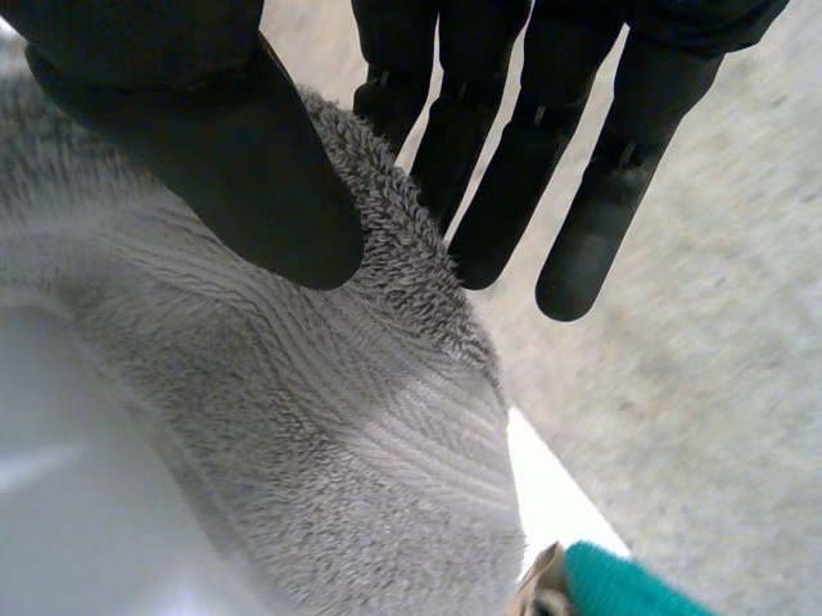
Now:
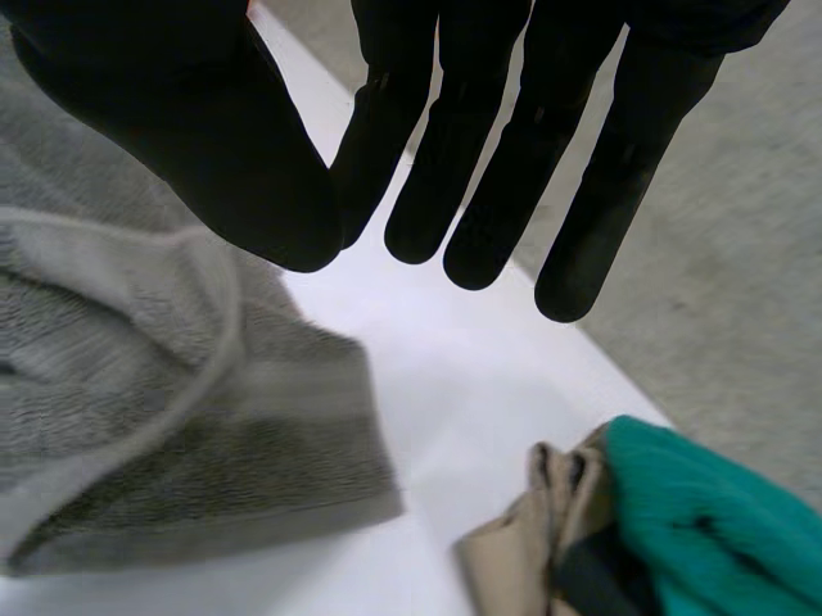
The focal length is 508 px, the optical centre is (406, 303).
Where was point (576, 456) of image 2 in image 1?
[537, 600]
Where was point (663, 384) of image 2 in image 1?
[605, 486]
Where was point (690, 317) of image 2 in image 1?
[638, 418]
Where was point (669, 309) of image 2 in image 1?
[618, 408]
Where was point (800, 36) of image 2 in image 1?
[760, 154]
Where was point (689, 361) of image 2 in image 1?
[633, 464]
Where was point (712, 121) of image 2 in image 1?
[674, 221]
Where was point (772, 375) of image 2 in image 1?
[716, 487]
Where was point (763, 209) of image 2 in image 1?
[717, 316]
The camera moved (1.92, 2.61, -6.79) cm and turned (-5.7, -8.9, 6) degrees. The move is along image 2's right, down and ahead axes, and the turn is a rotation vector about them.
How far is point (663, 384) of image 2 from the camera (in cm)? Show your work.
Same point in image 1: (605, 486)
Lens distortion: small
Without the rotation = (605, 486) rotated by (5.7, 8.9, -6) degrees = (712, 416)
Parallax in x = 712 - 663 = 49 px
Pixels from centre = 712 - 406 = 306 px
Depth = (focal length * move right - pixels from centre * move ahead) / parallax = (508 * 1.92 - 306 * (-6.79)) / 49 = (975.36 - (-2077.74)) / 49 = 3053.1 / 49 = 62.3 cm
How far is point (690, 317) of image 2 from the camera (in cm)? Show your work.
Same point in image 1: (638, 418)
Lens distortion: small
Without the rotation = (638, 418) rotated by (5.7, 8.9, -6) degrees = (746, 343)
Parallax in x = 746 - 690 = 56 px
Pixels from centre = 746 - 406 = 340 px
Depth = (focal length * move right - pixels from centre * move ahead) / parallax = (508 * 1.92 - 340 * (-6.79)) / 56 = (975.36 - (-2308.6)) / 56 = 3283.96 / 56 = 58.6 cm
